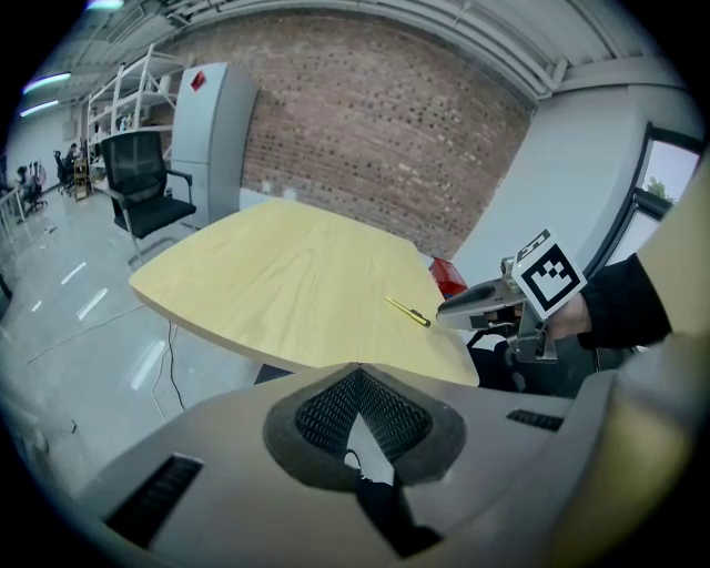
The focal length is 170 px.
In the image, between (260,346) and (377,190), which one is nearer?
(260,346)

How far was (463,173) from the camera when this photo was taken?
1.30m

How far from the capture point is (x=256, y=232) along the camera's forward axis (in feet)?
1.12

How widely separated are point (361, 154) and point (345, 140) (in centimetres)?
19.5

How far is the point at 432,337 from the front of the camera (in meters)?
0.27

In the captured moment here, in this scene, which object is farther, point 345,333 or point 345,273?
point 345,273

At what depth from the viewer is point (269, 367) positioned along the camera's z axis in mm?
723

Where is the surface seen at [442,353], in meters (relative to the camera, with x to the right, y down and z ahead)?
(0.140, 0.119, 0.250)

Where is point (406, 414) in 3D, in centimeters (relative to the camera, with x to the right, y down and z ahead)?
(2.3, 6.2, 6.5)

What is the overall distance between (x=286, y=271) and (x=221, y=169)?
5.494 ft

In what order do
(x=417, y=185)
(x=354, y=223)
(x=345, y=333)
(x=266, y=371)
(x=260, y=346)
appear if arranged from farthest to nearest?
(x=417, y=185), (x=266, y=371), (x=354, y=223), (x=345, y=333), (x=260, y=346)

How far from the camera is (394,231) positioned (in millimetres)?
1751

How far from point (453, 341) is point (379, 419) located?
0.27 meters

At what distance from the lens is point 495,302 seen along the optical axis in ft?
0.57

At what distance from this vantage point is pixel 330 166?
1.40 meters

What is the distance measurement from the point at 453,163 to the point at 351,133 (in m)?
0.98

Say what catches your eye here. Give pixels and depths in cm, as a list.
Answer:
- knife (407, 312): 30.1 cm

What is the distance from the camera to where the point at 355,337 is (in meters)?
0.22
